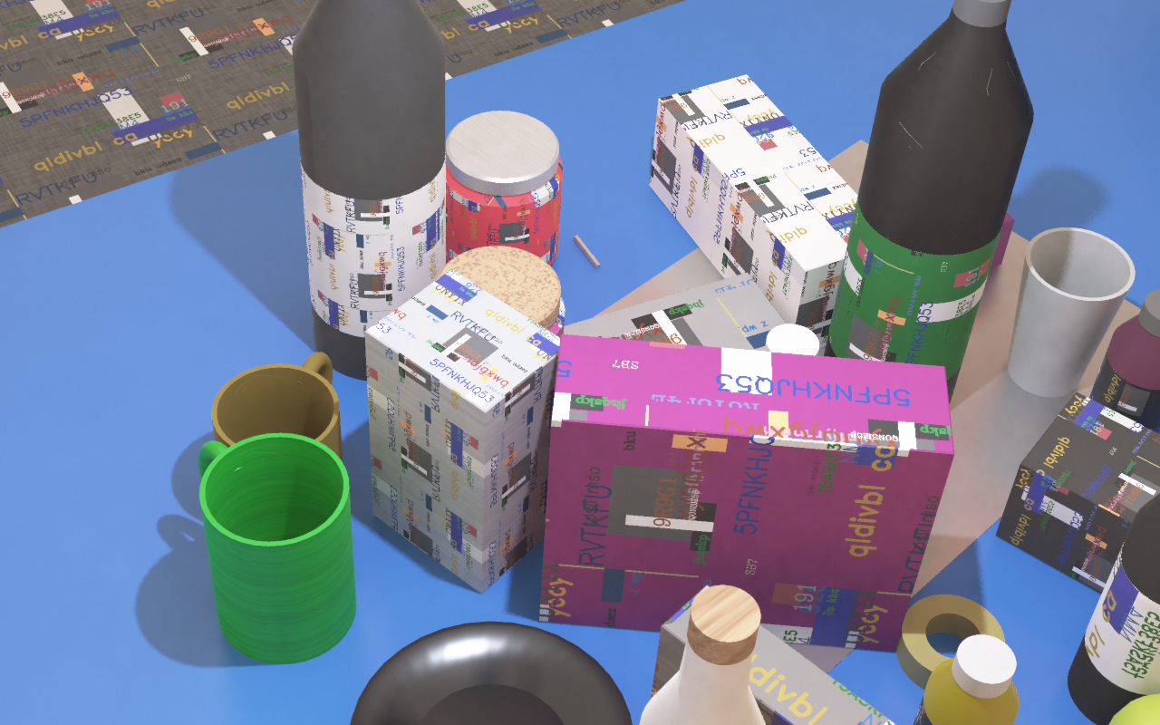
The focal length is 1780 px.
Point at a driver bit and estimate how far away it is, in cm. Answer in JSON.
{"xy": [586, 252], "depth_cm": 125.7}
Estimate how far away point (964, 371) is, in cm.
119.9
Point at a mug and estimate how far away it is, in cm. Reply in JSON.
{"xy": [285, 578], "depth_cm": 95.2}
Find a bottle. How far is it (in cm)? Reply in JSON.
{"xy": [933, 195], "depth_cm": 101.5}
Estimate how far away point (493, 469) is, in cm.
97.8
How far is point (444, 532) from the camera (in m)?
1.04
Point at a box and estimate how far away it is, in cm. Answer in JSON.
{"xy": [461, 427], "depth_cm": 96.0}
